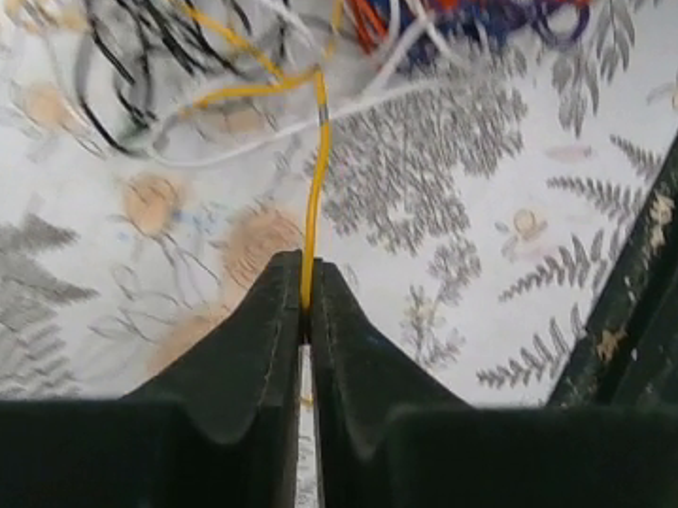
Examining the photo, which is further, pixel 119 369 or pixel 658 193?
pixel 658 193

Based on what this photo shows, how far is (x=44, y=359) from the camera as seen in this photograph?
0.232 m

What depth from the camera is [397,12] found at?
0.712ft

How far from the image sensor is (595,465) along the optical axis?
0.110ft

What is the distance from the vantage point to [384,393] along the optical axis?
0.270 feet

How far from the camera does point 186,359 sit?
0.305 feet

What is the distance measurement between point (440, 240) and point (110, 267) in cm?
10.9

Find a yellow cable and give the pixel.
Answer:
[316, 169]

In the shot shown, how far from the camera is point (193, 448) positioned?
3.7 centimetres

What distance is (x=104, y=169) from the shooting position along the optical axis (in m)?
0.226

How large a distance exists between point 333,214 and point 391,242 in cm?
2.2

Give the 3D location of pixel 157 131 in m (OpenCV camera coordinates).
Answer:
(-0.057, -0.038, 0.228)

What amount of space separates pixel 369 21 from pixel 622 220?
0.380 feet

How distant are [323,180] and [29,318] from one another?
102 mm

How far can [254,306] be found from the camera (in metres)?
0.113

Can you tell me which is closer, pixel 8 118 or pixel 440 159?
pixel 8 118

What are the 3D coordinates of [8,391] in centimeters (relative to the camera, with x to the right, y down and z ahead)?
(-10.3, 4.3, 23.2)

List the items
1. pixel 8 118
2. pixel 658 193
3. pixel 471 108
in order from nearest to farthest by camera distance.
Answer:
pixel 8 118 → pixel 471 108 → pixel 658 193
